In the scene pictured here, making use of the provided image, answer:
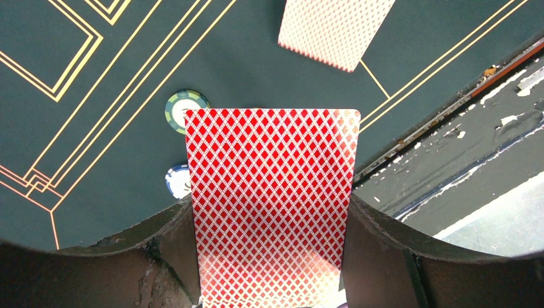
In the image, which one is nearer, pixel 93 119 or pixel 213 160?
pixel 213 160

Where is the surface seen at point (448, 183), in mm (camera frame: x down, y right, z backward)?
(29, 184, -294)

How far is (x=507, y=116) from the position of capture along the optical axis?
265mm

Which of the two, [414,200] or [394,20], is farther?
[414,200]

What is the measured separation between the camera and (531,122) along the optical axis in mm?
267

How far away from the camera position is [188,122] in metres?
0.096

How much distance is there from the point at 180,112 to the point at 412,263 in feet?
0.744

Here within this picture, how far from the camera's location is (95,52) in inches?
9.07

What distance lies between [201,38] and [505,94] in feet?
0.917

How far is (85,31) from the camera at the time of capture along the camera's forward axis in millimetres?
223

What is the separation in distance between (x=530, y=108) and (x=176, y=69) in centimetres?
33.0

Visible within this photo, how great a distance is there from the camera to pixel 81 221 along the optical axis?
31.0 centimetres

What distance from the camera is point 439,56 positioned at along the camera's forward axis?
0.236 metres

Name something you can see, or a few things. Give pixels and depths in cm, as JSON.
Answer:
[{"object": "mat", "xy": [256, 58], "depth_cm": 23.5}, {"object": "card", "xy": [272, 199], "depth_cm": 10.8}]

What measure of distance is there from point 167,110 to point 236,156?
17.2 cm

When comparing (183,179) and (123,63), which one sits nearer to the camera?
(123,63)

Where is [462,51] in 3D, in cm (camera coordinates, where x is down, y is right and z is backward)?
(-9.0, 15.9, -23.5)

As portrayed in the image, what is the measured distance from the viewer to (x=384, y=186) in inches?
11.76
